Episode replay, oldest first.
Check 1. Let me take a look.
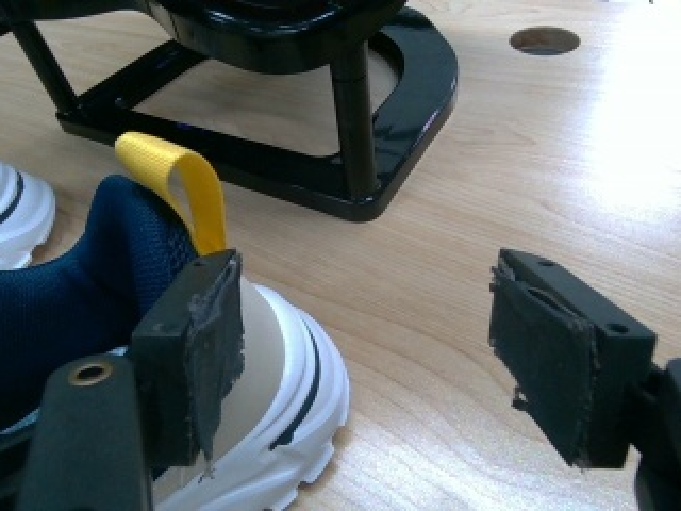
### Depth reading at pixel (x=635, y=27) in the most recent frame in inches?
13.9

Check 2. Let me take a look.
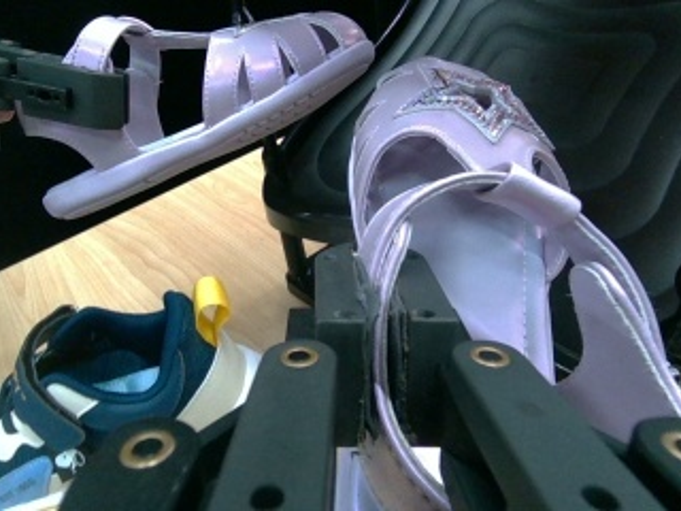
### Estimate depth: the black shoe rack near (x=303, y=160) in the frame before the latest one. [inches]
10.4

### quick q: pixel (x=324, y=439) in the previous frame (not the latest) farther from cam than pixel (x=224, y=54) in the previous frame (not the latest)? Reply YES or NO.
NO

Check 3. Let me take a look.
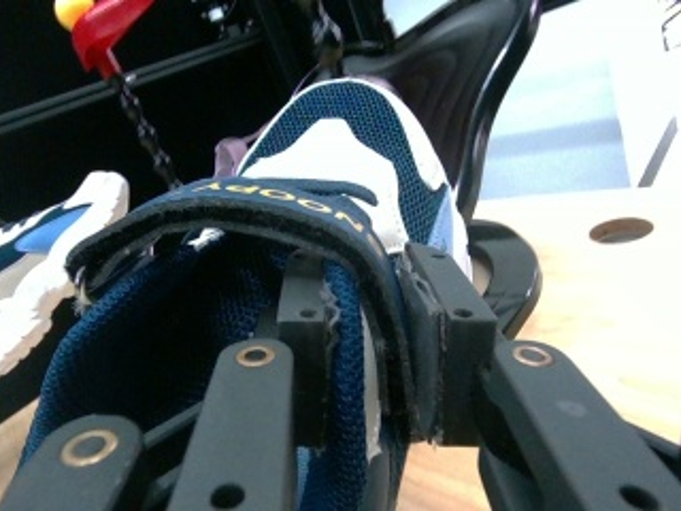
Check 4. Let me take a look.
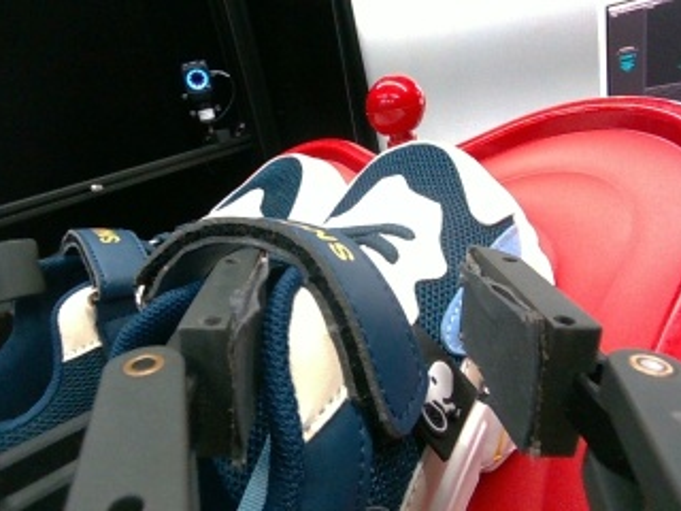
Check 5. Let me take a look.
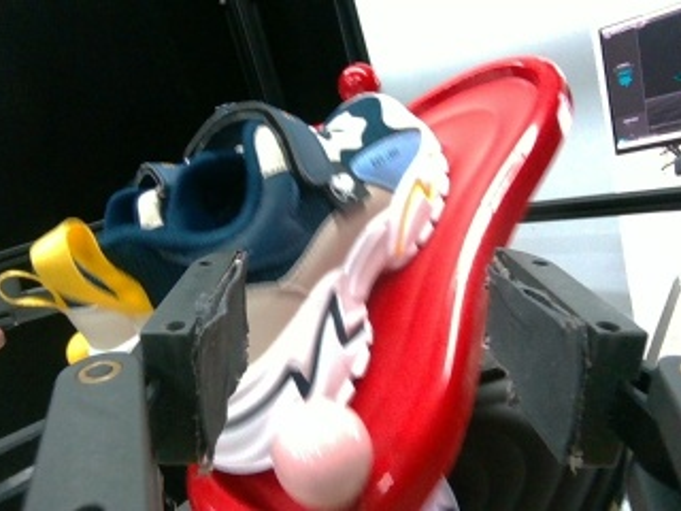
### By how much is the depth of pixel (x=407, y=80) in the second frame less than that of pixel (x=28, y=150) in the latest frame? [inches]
35.0

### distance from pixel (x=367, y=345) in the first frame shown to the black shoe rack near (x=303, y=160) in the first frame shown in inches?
4.7

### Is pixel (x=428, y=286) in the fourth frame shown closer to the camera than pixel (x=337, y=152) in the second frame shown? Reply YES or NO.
YES

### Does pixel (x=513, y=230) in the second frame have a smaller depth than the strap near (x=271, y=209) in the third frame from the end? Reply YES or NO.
NO

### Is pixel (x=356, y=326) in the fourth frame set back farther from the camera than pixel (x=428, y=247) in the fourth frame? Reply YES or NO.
NO

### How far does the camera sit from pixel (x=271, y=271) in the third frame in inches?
5.1

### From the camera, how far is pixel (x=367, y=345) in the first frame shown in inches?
7.6

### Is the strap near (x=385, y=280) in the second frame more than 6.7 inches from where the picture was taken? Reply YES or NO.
NO

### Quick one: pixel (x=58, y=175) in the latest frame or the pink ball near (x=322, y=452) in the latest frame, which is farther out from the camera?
pixel (x=58, y=175) in the latest frame

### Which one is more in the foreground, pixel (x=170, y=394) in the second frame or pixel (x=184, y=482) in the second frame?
pixel (x=184, y=482) in the second frame

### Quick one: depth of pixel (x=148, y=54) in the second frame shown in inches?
8.6

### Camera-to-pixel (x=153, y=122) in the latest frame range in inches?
49.8

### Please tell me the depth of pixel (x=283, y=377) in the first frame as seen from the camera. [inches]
5.6

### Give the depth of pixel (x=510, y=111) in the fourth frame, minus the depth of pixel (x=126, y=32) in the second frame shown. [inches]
48.0

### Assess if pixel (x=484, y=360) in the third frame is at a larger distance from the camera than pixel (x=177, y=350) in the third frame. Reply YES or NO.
NO

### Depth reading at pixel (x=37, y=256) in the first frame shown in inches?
9.9

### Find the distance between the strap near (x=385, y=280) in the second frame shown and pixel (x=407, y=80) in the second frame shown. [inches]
3.2

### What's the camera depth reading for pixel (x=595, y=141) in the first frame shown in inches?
10.6

